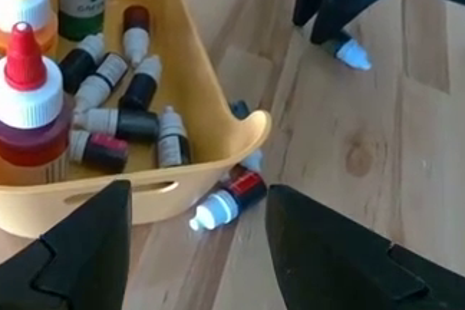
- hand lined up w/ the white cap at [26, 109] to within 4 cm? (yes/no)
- no
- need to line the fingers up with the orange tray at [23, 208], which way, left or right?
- Left, no doubt.
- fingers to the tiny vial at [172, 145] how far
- It's 151 mm.
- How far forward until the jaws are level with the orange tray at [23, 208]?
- 65 mm or so.
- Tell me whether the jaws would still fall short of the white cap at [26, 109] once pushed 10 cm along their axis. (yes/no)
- no
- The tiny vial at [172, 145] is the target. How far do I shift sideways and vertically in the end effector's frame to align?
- It's 6 mm to the left and 44 mm down in the gripper's frame.
